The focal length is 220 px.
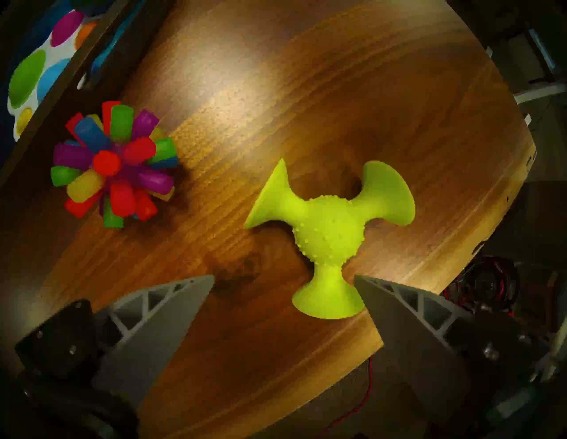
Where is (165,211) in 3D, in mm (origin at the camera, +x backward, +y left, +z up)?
(-157, 89, 7)

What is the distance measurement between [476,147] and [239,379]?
12.49 inches

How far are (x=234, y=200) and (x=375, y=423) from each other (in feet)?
5.52

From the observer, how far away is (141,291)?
0.08 metres

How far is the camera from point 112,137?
0.327ft

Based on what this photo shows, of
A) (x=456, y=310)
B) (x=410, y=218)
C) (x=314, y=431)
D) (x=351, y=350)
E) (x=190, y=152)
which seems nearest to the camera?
(x=456, y=310)

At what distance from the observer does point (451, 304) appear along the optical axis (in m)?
0.07

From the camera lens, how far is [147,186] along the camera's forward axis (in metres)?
0.11

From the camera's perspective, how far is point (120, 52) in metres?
0.12

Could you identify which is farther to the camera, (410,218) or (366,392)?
(366,392)

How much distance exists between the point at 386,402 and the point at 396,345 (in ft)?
5.03

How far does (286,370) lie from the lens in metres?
0.18

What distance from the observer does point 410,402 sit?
109.4 centimetres

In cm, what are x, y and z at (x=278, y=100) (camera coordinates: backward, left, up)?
(-15.9, 0.3, 9.2)

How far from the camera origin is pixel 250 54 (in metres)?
0.15

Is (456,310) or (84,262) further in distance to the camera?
(84,262)

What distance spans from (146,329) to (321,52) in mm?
211

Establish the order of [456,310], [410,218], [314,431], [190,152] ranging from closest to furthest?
[456,310], [410,218], [190,152], [314,431]

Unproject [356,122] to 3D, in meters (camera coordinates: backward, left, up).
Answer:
(-0.167, -0.059, 0.080)

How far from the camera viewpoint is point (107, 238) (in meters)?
0.15

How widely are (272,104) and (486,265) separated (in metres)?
1.36

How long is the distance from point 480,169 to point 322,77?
18.1cm
